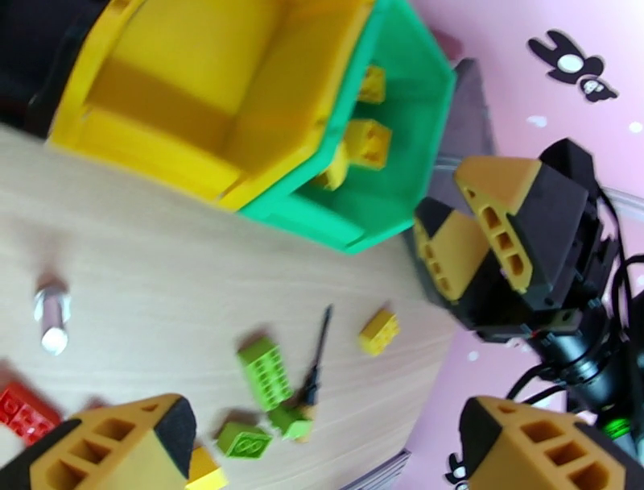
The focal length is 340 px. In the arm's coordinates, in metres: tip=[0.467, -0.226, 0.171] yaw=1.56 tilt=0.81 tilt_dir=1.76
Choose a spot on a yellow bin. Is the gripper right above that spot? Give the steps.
Yellow bin: at (185, 97)
Where the gripper would land: (148, 270)
Gap right in the image ≈ 0.032 m
Gap up in the image ≈ 0.105 m
Image right, in the arm's axes = (cos(yaw), sin(yaw)) = (cos(1.56), sin(1.56)) = (0.011, 1.000)
Image up, in the arm's axes = (-sin(yaw), cos(yaw)) = (-1.000, 0.011)
Move = gap right * image right + gap up * image up = 0.032 * (0.011, 1.000) + 0.105 * (-1.000, 0.011) = (-0.105, 0.033) m
Target = tip + move = (0.467, -0.226) + (-0.105, 0.033) = (0.362, -0.193) m
Length of the move = sqrt((-0.105)^2 + 0.033^2) = 0.110 m
Lined up (within 0.02 m)? 0.110 >= 0.02, so no
